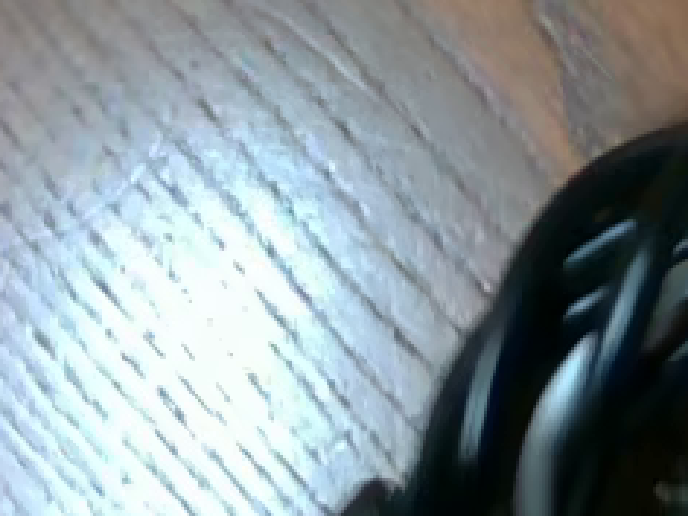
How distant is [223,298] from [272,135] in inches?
0.80

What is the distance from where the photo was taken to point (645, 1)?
92mm

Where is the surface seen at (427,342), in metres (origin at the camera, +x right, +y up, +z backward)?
(0.010, -0.009, -0.106)

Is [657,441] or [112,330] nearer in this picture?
[657,441]

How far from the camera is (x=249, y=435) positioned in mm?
117

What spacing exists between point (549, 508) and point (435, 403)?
17mm

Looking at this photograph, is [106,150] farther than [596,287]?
Yes

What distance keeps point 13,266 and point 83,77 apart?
0.025m

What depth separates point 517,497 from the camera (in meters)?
0.092

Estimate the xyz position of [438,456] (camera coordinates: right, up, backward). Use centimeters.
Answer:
(1.0, -2.0, -9.5)

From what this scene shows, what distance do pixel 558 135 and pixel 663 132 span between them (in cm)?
1.1

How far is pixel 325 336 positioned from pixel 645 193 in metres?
0.042

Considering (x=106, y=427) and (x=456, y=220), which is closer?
(x=456, y=220)

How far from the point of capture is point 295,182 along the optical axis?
10.9 cm

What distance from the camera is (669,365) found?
85mm

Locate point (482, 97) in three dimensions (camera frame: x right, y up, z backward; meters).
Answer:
(0.015, 0.017, -0.100)

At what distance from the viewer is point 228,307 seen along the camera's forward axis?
0.115m

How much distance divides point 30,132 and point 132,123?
0.014 m

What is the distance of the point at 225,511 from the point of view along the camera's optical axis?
11.9 cm

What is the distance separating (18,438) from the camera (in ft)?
0.421

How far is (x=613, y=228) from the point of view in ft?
0.295
